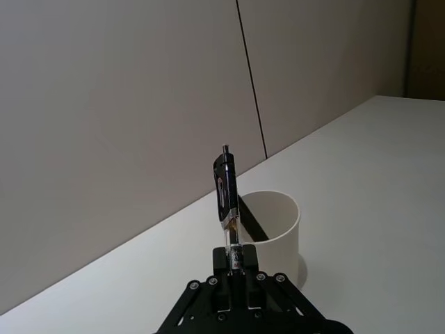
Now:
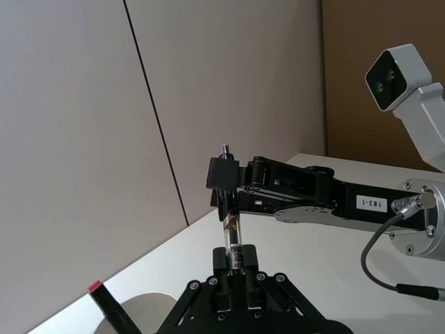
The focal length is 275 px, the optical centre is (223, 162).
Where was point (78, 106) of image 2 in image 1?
[181, 39]
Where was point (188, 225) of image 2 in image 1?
[266, 157]
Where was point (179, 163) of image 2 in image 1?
[261, 98]
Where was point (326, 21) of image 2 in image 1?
out of view
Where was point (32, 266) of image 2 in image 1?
[147, 178]
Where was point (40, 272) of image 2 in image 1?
[153, 184]
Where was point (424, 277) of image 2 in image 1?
out of view
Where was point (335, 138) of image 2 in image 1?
[416, 81]
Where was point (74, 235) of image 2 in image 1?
[176, 156]
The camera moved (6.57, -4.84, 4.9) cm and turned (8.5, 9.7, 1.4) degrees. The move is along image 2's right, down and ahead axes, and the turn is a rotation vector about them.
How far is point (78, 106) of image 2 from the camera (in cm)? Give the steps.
In image 1: (181, 39)
Lens distortion: small
Corrected for the turn = (181, 39) rotated by (-8.5, -9.7, -1.4) degrees = (133, 83)
Shift in x = 133 - 78 = 55 px
Pixels from centre = 133 - 223 = -90 px
Depth = (focal length * move right - pixels from centre * move ahead) / shift = (275 * 6.57 - (-90) * 4.9) / 55 = (1806.75 - (-441)) / 55 = 2247.75 / 55 = 40.9 cm
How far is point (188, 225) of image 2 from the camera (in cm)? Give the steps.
In image 1: (266, 157)
Lens distortion: small
Corrected for the turn = (266, 157) rotated by (-8.5, -9.7, -1.4) degrees = (220, 197)
Shift in x = 220 - 188 = 32 px
Pixels from centre = 220 - 223 = -3 px
Depth = (focal length * move right - pixels from centre * move ahead) / shift = (275 * 6.57 - (-3) * 4.9) / 32 = (1806.75 - (-14.7)) / 32 = 1821.45 / 32 = 56.9 cm
